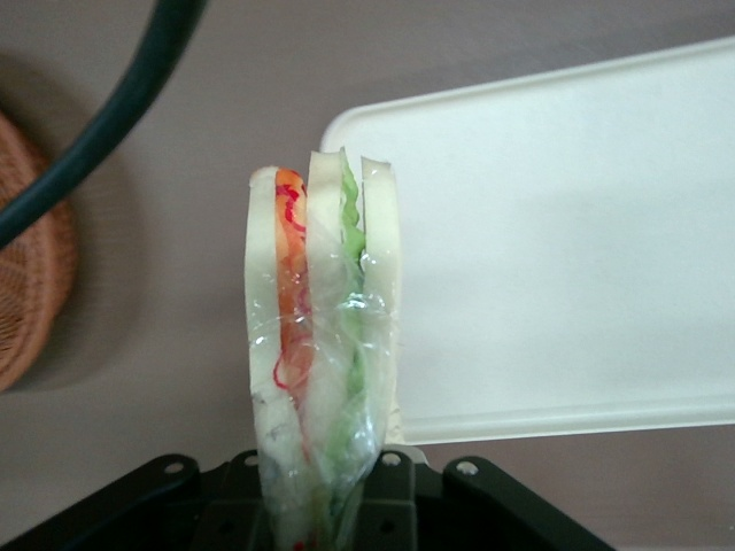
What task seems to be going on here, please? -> Picking or placing a wrapped sandwich
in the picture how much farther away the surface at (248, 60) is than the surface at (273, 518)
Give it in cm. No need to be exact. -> 22
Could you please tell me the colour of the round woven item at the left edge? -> Reddish-brown
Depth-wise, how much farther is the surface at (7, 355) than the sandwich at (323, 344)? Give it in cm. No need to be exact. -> 24
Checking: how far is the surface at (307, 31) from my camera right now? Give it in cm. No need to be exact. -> 31
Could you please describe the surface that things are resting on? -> It is a plain, smooth greyish surface.
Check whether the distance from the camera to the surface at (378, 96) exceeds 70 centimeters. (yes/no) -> no
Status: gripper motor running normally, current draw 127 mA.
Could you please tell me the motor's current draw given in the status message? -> The motor's current draw is 127 mA.
